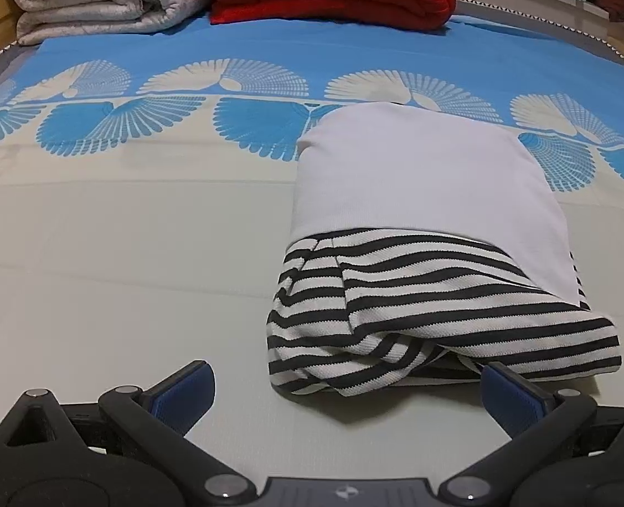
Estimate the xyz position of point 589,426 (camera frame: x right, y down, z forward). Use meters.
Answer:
(0.063, 0.040, 0.072)

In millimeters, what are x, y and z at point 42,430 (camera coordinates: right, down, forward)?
(-66, 41, 77)

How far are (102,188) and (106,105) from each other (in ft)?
0.750

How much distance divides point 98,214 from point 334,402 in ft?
1.000

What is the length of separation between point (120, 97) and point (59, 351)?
45.0cm

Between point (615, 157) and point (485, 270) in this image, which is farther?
point (615, 157)

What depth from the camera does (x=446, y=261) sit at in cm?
25.6

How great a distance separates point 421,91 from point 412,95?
0.026 meters

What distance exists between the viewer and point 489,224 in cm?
29.2

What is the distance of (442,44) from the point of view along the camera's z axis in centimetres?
81.5

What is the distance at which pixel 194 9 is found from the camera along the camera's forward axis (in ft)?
2.734

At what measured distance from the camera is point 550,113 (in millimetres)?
613

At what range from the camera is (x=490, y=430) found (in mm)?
250

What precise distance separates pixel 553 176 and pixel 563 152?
0.281 ft

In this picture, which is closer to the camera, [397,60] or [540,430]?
[540,430]

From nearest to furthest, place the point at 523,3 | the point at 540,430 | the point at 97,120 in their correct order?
the point at 540,430 → the point at 97,120 → the point at 523,3

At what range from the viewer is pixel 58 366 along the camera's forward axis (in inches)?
10.74

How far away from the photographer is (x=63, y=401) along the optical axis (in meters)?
0.255

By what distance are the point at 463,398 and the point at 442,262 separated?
0.102m

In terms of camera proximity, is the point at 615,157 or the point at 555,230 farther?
the point at 615,157

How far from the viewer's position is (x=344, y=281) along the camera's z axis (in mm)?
247

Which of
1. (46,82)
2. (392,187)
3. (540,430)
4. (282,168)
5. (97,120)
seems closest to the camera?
(540,430)

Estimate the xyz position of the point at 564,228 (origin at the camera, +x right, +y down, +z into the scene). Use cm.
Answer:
(22.3, -2.4, 31.7)
